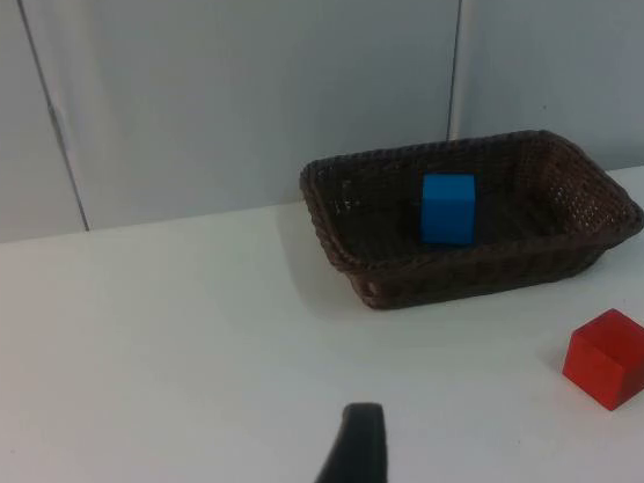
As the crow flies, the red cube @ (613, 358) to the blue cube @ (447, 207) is 208 millimetres.
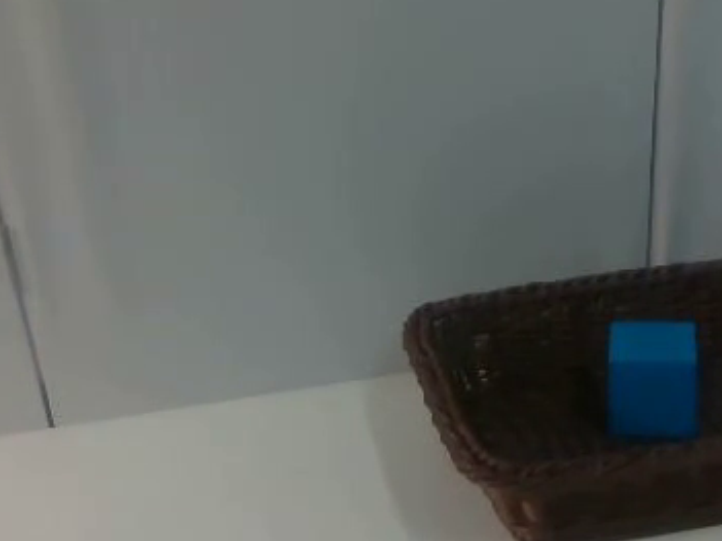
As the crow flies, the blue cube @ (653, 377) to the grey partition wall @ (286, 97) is 262 millimetres.
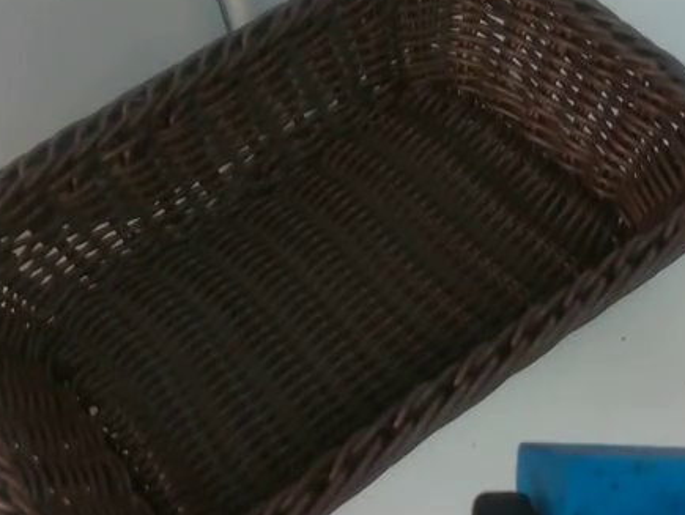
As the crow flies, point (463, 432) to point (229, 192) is 148 millimetres.
